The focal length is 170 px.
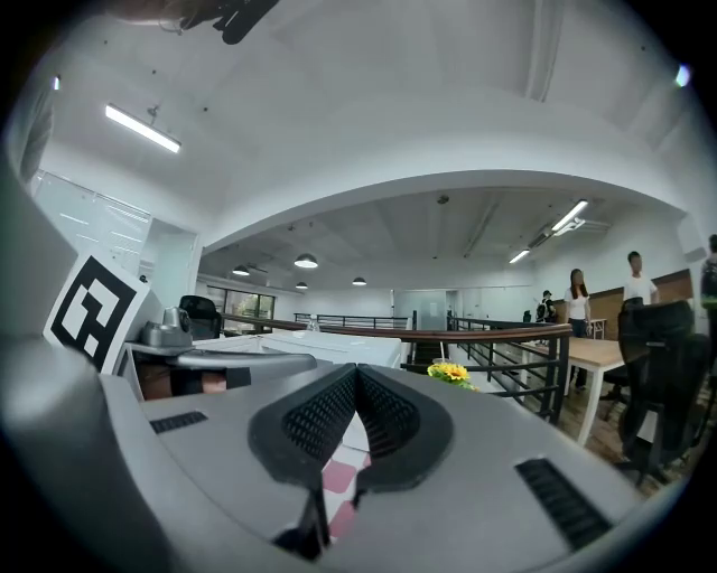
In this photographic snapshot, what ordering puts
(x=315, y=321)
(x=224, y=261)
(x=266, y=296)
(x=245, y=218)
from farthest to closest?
(x=266, y=296) → (x=224, y=261) → (x=245, y=218) → (x=315, y=321)

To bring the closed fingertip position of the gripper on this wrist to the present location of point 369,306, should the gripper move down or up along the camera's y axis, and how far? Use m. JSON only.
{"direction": "down", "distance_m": 0.659}

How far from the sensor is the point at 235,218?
2.22 m

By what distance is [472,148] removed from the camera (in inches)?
39.47

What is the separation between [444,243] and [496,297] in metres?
2.36

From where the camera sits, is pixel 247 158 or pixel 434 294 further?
pixel 434 294

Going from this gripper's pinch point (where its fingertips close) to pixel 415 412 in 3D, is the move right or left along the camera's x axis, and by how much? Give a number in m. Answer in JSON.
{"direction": "right", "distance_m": 0.030}

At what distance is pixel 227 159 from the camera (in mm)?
2003

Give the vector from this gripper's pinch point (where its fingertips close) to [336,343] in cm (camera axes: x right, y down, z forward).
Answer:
(-6.0, 11.4, 36.4)

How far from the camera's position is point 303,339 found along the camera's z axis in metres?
0.49

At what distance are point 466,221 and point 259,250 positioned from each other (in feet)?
18.45

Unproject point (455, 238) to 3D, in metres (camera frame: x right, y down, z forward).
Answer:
(2.424, -1.176, 3.904)

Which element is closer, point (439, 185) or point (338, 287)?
point (439, 185)

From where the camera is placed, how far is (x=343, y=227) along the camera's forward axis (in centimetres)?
384.3

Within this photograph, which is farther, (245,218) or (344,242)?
(344,242)

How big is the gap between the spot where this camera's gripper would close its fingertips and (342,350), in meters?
0.32

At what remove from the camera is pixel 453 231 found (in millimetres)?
3597

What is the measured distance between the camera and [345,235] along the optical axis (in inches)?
164.29

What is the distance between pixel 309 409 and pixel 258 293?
6375mm

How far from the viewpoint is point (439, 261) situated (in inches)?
194.48

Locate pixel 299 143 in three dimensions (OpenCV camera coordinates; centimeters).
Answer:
(-78.6, -184.6, 176.2)

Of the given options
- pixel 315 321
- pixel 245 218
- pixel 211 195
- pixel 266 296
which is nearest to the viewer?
pixel 315 321

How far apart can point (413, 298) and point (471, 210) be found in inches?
133.25

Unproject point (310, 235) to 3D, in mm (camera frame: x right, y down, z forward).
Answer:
(-1263, -1276, 4172)

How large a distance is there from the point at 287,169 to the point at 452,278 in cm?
491.9

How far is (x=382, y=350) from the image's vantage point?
16.01 inches

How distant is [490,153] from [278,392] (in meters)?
1.76
